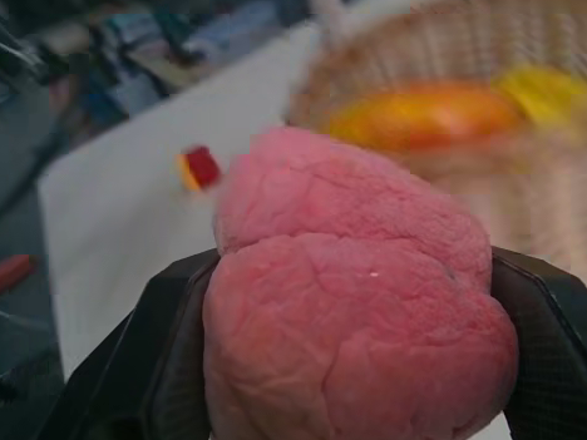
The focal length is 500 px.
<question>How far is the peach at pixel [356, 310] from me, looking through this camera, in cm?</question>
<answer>I'd say 6.8 centimetres.</answer>
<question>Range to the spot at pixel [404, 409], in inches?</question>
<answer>It's roughly 2.6 inches from the lens.</answer>
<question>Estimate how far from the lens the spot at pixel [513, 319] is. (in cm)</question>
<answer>7.7 centimetres.</answer>
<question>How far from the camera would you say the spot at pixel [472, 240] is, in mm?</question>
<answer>83 millimetres.</answer>
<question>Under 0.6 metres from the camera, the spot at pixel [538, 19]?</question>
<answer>yep</answer>
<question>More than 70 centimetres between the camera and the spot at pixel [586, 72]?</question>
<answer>nope</answer>
